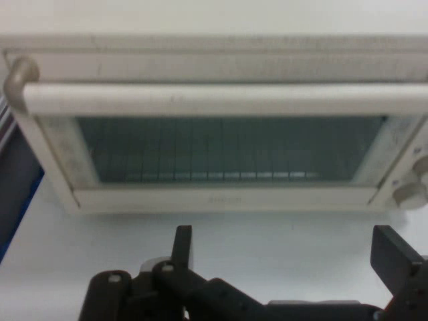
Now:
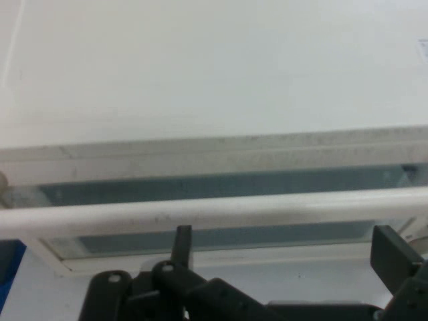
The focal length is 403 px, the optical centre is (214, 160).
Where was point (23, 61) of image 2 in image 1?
out of view
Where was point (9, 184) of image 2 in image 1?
[40, 78]
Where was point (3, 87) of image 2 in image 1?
out of view
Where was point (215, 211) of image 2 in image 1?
[224, 94]
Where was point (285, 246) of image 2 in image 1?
[281, 185]
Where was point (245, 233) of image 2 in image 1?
[245, 169]
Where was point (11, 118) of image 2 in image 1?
[48, 16]
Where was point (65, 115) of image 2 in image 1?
[94, 15]
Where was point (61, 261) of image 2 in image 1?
[72, 191]
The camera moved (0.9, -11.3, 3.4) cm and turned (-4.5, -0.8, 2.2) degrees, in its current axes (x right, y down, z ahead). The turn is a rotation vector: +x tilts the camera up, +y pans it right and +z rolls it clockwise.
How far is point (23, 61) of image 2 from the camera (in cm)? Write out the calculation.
In image 1: out of view, so can't triangulate
Estimated depth ~ 33.1 cm
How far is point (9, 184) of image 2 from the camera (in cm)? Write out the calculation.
In image 1: (40, 78)
Lens distortion: small
Corrected for the turn = (40, 78) rotated by (4.5, 0.8, -2.2) degrees = (40, 52)
Disparity in y = 52 - 184 = -132 px
Pixels from centre = 52 - 160 = -108 px
Depth = (focal length * move down - pixels from centre * move ahead) / disparity = (403 * (-11.3) - (-108) * 3.4) / (-132) = (-4553.9 - (-367.2)) / (-132) = -4186.7 / (-132) = 31.7 cm
